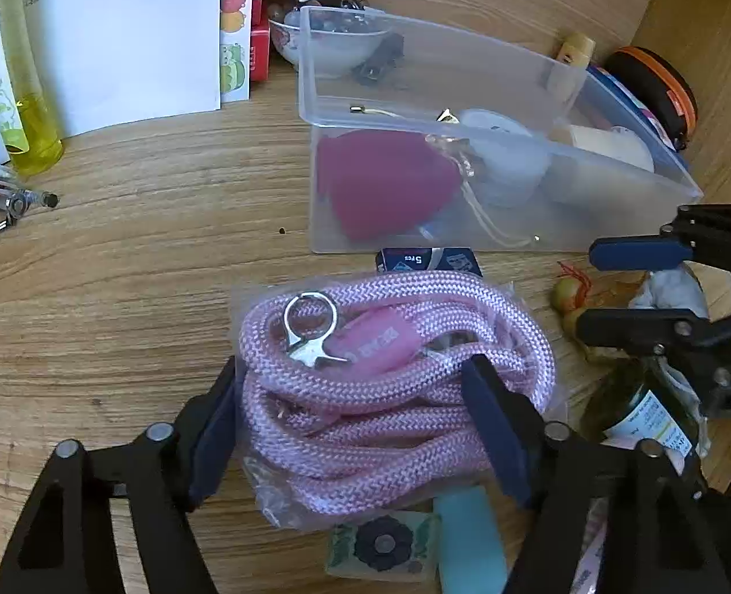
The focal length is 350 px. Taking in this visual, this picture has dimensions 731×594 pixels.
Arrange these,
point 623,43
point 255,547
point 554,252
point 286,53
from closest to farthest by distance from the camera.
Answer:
1. point 255,547
2. point 554,252
3. point 286,53
4. point 623,43

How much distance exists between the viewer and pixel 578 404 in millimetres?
142

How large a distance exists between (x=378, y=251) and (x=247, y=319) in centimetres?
7.7

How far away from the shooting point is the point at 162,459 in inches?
2.49

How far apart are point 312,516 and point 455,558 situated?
0.170 feet

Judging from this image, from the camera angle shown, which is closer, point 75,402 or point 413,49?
point 75,402

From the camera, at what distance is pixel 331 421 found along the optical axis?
10.1 cm

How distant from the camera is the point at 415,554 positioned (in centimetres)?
9.0

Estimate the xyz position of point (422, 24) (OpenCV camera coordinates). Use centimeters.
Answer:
(4.1, -18.8, 18.9)

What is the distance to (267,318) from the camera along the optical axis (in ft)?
0.36

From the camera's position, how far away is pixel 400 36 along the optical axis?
198 millimetres

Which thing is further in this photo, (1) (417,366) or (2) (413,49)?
(2) (413,49)

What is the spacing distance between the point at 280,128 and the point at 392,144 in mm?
133

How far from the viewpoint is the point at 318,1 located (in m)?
0.20

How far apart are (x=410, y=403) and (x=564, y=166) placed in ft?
0.37

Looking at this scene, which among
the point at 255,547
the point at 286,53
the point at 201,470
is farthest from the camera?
the point at 286,53

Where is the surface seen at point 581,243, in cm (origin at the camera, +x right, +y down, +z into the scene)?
(13.5, -3.1, 18.8)

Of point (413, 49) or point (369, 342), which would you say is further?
point (413, 49)

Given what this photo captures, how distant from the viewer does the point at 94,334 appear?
116 millimetres

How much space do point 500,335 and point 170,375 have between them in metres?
0.13

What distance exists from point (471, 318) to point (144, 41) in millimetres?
248

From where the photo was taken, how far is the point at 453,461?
0.326ft

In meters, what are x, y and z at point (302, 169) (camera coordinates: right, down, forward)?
(-0.036, -0.072, 0.189)
